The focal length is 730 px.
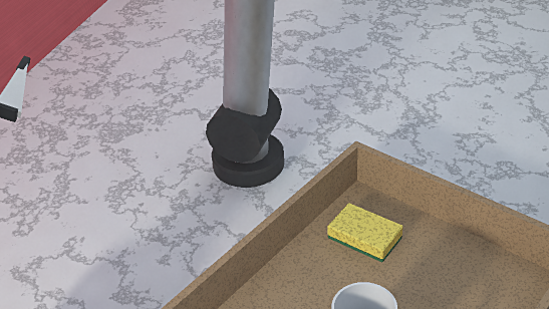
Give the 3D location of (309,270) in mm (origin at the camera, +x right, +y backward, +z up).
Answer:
(52, -1090, -173)

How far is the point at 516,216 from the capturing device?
3.452 ft

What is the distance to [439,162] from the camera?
1.275 m

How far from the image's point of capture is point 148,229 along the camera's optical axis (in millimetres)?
1183

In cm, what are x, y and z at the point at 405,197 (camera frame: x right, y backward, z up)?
(21.4, -118.5, -7.0)

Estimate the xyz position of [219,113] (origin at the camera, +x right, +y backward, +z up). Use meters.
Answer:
(-0.088, -1.184, 0.065)

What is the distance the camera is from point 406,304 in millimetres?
1028

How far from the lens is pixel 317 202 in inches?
45.71

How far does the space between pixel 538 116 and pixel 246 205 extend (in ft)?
1.927

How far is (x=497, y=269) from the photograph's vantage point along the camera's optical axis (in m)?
1.069

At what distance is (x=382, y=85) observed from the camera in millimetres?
1472

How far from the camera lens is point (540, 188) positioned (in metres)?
1.207

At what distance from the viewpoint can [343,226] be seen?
1121mm
